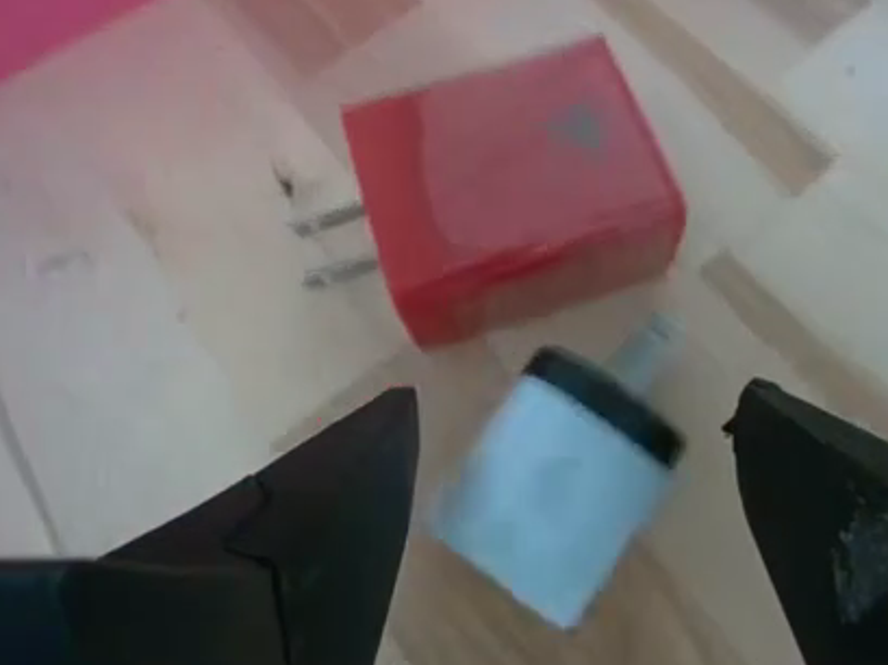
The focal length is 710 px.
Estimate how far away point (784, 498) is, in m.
0.09
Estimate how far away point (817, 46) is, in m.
0.18
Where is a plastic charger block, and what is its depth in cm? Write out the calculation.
Pixel: (517, 185)
Edge pixels: (372, 231), (661, 152)
Size in pixels = √((661 - 372)² + (231 - 152)²) = 300 px
True size ≈ 5.5 cm
Distance = focal length × true size / size in pixels = 710 × 5.5 / 300 = 13.0 cm
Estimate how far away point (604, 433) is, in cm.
10.7
